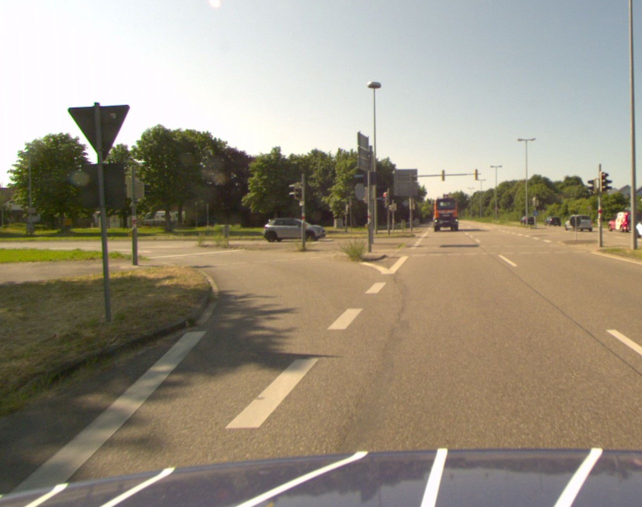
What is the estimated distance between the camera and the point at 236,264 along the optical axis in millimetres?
18663

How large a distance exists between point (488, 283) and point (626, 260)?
20.0 feet

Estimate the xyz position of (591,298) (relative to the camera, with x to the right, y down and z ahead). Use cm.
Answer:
(511, 90, 774)

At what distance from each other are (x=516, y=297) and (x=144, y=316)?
21.4 feet

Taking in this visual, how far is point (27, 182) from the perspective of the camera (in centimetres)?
5496

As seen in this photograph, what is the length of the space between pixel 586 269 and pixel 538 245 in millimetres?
9545

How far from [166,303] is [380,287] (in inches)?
170

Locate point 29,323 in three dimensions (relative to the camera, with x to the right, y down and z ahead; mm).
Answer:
(-4314, 1050, 8739)

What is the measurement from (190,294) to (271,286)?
6.58 feet

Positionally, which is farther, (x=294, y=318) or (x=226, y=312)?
(x=226, y=312)

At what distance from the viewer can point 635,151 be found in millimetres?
13597

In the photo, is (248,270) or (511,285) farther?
(248,270)

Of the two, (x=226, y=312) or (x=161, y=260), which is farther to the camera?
(x=161, y=260)

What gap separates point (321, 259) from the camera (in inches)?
752

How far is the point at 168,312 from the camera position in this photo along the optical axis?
846 cm

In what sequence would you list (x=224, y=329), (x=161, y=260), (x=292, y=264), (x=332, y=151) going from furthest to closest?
(x=332, y=151), (x=161, y=260), (x=292, y=264), (x=224, y=329)

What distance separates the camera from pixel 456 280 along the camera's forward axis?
11.1 metres

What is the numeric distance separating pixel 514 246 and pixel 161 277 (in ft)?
49.0

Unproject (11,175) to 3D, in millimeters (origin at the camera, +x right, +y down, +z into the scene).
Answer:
(-29606, -8144, 55588)

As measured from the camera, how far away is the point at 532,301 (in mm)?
7923

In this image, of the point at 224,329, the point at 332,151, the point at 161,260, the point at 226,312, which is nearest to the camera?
the point at 224,329

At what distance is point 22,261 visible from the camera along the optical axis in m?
21.6

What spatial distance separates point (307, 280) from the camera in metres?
12.8
